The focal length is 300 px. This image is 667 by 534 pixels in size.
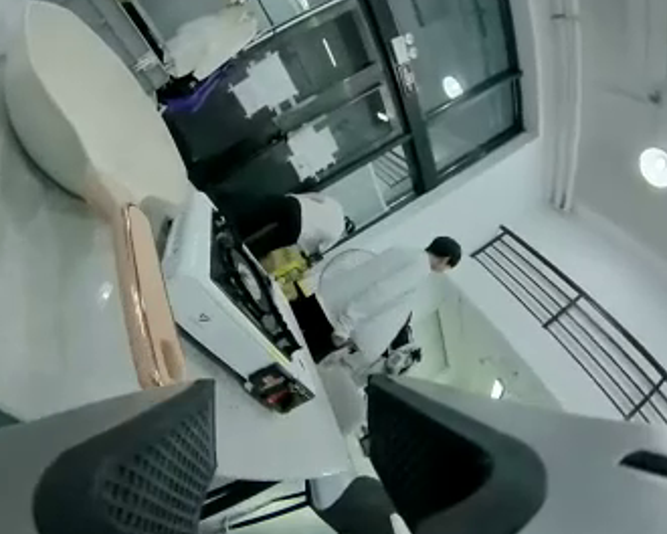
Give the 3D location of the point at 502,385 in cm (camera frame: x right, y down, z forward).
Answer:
(268.0, 189.5, 451.7)

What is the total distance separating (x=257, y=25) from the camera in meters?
1.978

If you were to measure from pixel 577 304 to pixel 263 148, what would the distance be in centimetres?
431.3

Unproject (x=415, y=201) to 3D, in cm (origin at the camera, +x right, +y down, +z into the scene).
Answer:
(109.9, -86.1, 397.8)

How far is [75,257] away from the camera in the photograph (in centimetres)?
24.1

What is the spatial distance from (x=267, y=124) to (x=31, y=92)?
9.359 feet

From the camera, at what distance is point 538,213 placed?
4.626m

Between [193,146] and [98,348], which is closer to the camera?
[98,348]

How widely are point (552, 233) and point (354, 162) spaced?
3.400 meters

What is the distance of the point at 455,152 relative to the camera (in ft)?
12.943

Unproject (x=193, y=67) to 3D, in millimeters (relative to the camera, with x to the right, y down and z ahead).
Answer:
(-1000, -1443, 1796)

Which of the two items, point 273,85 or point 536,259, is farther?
point 536,259

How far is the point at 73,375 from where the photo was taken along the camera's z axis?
0.185 m

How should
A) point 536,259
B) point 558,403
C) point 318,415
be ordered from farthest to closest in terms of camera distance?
1. point 536,259
2. point 558,403
3. point 318,415

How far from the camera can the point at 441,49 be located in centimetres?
295.2

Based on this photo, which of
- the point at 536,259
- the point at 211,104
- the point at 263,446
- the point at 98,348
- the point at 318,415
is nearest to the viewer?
the point at 98,348

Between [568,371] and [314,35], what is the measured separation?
4.515 meters

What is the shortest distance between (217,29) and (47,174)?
235.9 centimetres

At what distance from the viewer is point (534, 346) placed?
3.468 m

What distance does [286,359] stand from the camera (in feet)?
1.511

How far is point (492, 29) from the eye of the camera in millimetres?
3007

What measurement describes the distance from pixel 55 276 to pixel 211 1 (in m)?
2.754

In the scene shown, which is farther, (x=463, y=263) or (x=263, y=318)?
(x=463, y=263)
